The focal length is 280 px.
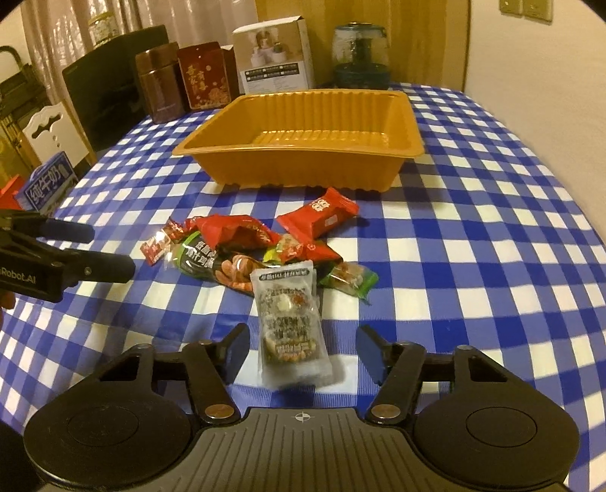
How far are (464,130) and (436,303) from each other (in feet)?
1.24

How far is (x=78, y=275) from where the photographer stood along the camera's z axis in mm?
121

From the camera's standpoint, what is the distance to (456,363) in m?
0.07

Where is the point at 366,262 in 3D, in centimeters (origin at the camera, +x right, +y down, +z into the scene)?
(5.4, 0.1, 23.7)

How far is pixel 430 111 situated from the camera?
1.503 ft

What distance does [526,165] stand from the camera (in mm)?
322

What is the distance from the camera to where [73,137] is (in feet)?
3.40

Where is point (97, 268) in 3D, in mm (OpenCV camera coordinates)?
(-123, 4, 138)

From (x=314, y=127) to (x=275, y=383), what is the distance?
38.7cm

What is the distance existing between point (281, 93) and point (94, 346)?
0.43m

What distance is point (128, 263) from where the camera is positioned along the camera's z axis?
0.16m

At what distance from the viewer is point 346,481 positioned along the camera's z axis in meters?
0.04

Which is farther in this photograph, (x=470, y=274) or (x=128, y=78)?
(x=128, y=78)

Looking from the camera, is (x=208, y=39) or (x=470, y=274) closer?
(x=470, y=274)

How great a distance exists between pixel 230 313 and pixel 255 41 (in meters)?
0.51

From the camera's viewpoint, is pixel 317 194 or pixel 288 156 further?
pixel 317 194

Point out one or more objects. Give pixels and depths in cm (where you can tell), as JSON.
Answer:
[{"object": "dark sausage packet", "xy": [206, 261], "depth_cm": 24.0}, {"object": "empty orange plastic tray", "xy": [212, 151], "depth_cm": 27.6}, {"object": "milk carton", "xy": [46, 186]}]

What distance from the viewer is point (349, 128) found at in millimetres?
405
